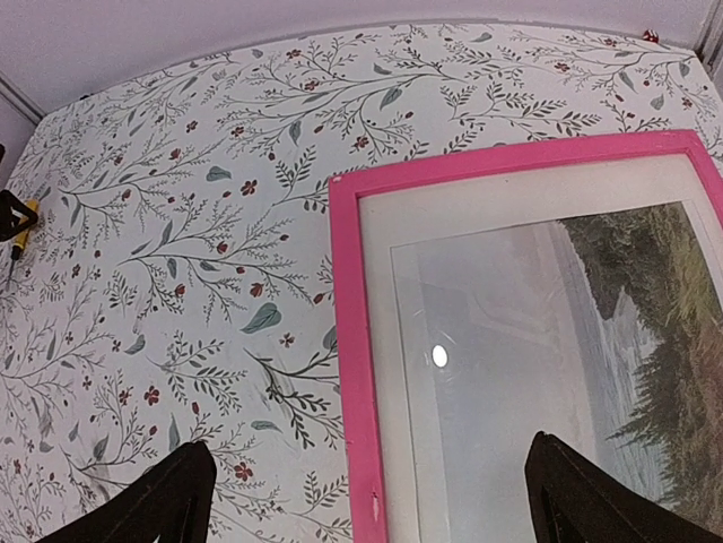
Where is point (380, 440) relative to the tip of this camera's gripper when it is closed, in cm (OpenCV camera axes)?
(0.9, 5.4, 13.0)

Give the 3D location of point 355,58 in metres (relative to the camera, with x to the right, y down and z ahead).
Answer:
(-0.009, -0.227, 0.373)

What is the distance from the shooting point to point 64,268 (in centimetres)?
36.0

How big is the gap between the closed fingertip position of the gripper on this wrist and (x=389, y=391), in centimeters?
14.6

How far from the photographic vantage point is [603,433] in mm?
198

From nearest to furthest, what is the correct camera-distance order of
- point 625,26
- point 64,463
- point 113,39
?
point 64,463 → point 625,26 → point 113,39

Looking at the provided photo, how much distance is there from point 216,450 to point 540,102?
396 millimetres

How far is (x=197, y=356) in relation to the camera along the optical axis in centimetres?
28.0

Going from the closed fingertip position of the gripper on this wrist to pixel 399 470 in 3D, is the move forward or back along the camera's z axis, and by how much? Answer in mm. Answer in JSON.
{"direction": "forward", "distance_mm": 126}

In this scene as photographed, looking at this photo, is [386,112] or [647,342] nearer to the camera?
[647,342]

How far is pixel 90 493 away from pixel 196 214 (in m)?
0.288

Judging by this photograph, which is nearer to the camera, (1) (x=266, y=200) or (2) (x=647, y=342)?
(2) (x=647, y=342)

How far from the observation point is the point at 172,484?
0.249ft

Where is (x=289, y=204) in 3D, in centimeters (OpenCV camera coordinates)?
(-6.1, -5.4, 31.4)

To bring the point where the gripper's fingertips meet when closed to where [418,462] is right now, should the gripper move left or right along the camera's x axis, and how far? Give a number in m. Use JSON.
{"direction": "right", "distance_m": 0.033}

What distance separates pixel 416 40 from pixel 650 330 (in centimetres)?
35.9

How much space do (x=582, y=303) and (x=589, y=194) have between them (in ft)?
0.290

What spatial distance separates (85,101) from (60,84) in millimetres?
91

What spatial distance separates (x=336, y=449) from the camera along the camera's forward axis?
0.769ft

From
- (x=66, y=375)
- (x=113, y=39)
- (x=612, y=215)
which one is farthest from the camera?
(x=113, y=39)

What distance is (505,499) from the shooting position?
0.198 metres

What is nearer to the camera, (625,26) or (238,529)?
(238,529)

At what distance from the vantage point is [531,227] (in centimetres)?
25.4

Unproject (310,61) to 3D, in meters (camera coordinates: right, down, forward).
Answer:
(-0.060, -0.233, 0.389)

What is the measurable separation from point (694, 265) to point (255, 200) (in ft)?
1.187

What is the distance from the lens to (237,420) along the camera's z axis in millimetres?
254

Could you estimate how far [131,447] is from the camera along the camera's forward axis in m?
0.261
